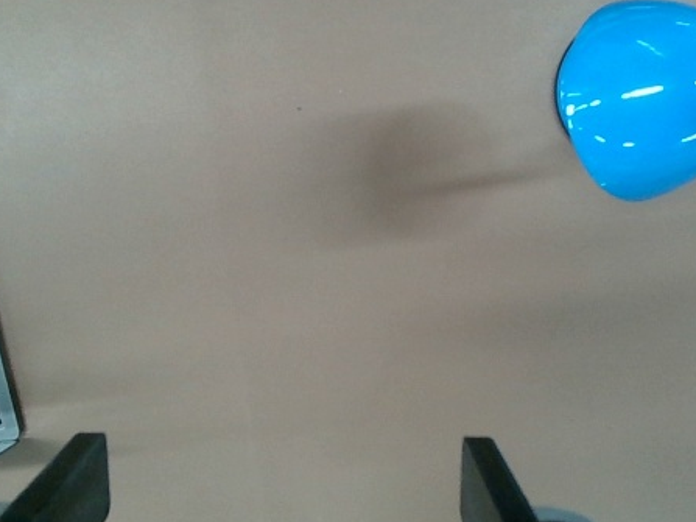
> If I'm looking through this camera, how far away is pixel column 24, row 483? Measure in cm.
About 62.6 cm from the camera.
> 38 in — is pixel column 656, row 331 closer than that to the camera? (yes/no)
yes
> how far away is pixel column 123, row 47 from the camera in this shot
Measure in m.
It's about 0.539 m away.
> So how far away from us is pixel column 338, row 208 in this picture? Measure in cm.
The camera is 58.0 cm from pixel column 338, row 208.
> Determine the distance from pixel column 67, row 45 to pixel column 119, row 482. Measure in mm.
439 mm
